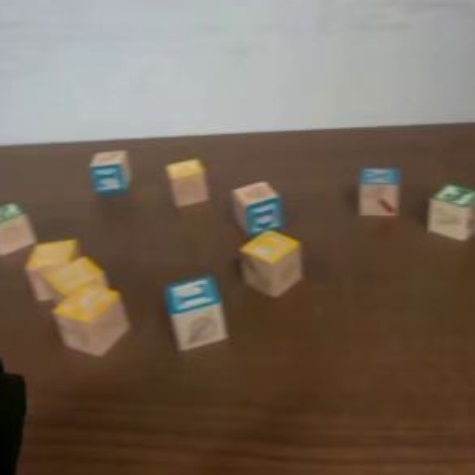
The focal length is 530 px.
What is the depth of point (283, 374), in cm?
31.3
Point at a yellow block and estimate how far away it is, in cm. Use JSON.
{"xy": [270, 245], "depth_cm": 37.4}
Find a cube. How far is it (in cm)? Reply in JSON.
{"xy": [195, 301], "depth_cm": 33.1}
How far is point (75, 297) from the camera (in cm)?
34.5
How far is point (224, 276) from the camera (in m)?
0.400
